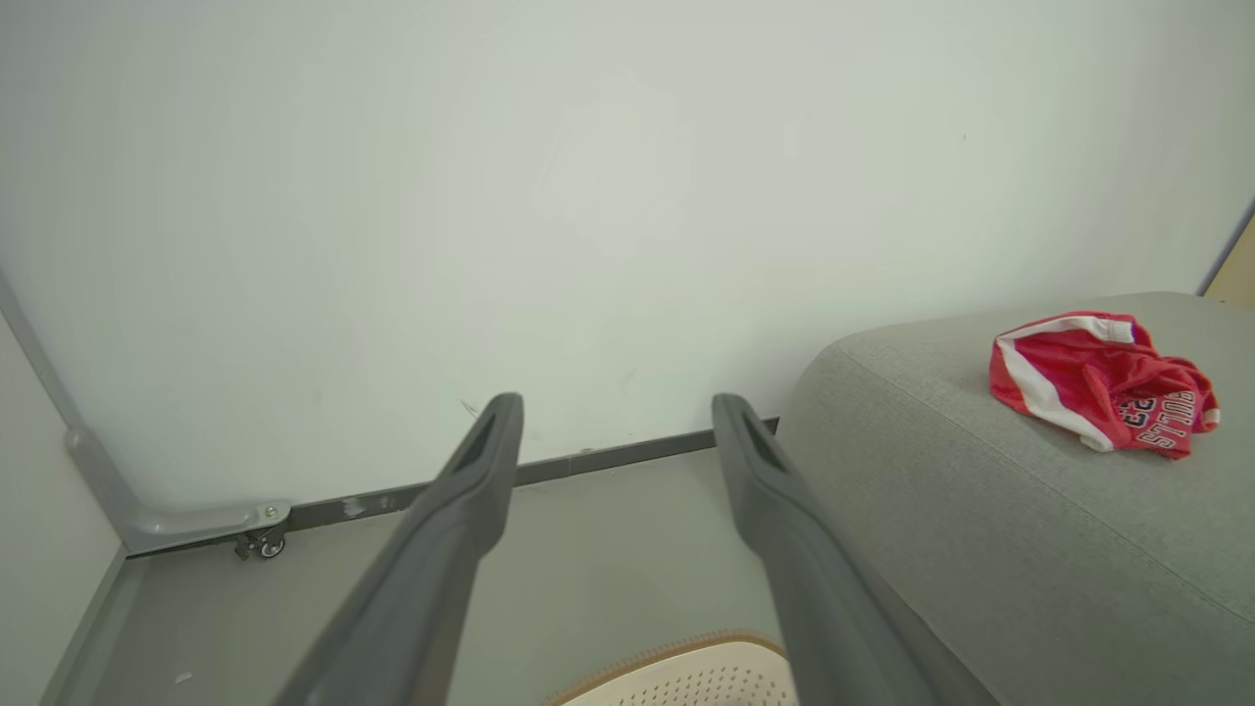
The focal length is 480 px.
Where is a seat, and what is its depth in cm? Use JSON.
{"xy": [979, 549], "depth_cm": 48.2}
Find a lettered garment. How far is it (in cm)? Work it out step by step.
Position in the image: (1103, 382)
Endpoints: (1098, 450), (1113, 314)
Span in the image = √((1113 - 1098)² + (450 - 314)²) = 137 px
True span ≈ 13.2 cm
Distance = focal length · true span / span in the image = 480 · 13.2 / 137 = 46.2 cm
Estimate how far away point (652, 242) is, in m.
0.727
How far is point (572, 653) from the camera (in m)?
0.616
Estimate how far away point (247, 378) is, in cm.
63.1
